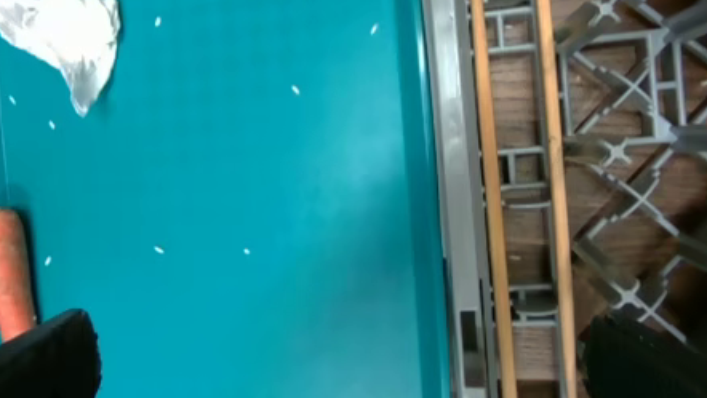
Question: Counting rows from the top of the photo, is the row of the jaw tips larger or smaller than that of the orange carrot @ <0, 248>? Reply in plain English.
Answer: The row number is larger for the jaw tips.

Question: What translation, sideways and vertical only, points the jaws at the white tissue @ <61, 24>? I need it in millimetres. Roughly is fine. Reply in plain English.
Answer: For a straight-on approach to the white tissue @ <61, 24>, shift the end effector 167 millimetres to the left and 14 millimetres up.

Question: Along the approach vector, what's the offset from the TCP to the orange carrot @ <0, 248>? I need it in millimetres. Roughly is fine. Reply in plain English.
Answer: Looking down the gripper's axis, the fingertips are behind the orange carrot @ <0, 248> by 196 millimetres.

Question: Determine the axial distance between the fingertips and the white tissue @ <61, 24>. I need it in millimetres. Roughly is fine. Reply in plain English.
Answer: Along the tool axis, the white tissue @ <61, 24> sits beyond the tool tip by 234 millimetres.

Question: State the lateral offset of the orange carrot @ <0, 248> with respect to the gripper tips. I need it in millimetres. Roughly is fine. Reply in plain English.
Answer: The left-right offset of the orange carrot @ <0, 248> with respect to the end effector is 216 millimetres to the left.

